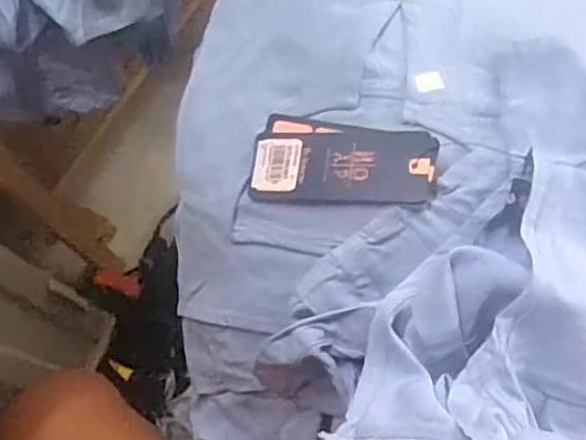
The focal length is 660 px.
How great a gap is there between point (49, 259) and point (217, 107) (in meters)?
0.562

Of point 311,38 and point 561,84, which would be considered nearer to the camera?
point 561,84

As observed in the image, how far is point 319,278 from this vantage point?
15.48 inches

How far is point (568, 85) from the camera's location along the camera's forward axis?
0.399 m

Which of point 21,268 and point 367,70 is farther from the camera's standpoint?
point 21,268

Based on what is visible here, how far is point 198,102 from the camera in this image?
0.488m

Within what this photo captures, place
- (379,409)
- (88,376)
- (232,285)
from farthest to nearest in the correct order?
1. (88,376)
2. (232,285)
3. (379,409)

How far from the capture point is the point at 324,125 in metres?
0.424

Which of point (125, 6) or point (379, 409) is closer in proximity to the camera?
point (379, 409)

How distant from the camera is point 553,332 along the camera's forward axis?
1.051ft

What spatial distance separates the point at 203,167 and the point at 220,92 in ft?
0.181

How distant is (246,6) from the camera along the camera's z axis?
0.497 m

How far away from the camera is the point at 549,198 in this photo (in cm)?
35.4

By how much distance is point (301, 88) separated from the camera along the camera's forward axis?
43.9cm

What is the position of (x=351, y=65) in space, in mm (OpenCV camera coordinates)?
(37, -99, 425)

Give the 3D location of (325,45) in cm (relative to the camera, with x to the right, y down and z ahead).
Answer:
(2.2, -11.5, 43.9)

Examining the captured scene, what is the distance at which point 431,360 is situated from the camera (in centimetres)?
33.8

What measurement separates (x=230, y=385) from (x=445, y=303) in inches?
7.46

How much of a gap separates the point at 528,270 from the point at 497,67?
151mm

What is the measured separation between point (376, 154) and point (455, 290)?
0.360ft

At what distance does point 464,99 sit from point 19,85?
1.332ft

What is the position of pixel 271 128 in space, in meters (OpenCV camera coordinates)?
(-0.014, -0.060, 0.440)

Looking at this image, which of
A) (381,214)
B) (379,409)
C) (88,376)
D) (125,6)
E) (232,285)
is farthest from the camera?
(125,6)
